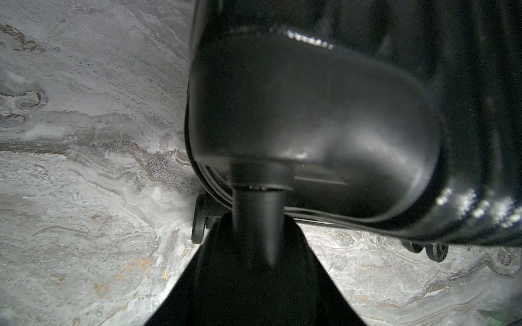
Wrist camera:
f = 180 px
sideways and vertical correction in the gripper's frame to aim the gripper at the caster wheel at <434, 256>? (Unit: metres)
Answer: Right 0.294 m, down 0.188 m.
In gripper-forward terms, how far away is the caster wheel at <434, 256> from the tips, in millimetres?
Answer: About 140 mm.
